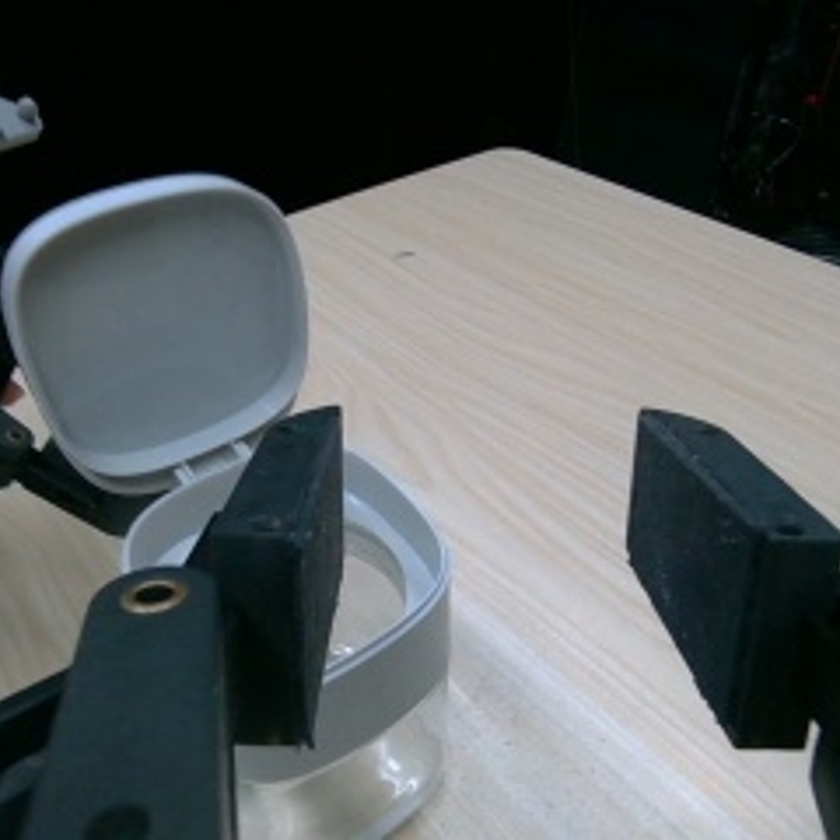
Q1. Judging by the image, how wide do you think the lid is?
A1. About 0.076 meters

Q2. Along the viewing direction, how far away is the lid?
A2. About 0.196 meters

